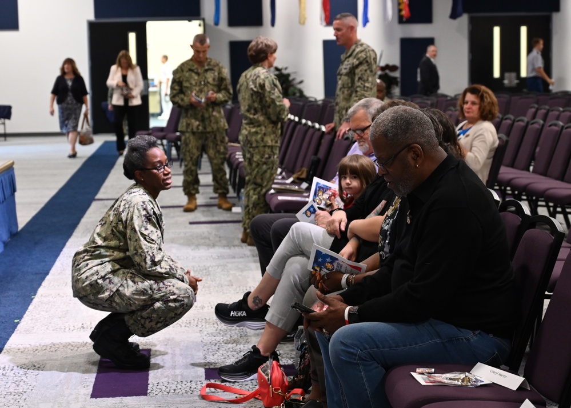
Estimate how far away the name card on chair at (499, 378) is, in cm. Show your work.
Endpoints: (472, 367), (529, 387)
True size ≈ 16.8 cm
Size in pixels = √((529 - 472)² + (387 - 367)²) = 60 px
Focal length ≈ 740 px
Depth = focal length · true size / size in pixels = 740 · 16.8 / 60 = 207.2 cm
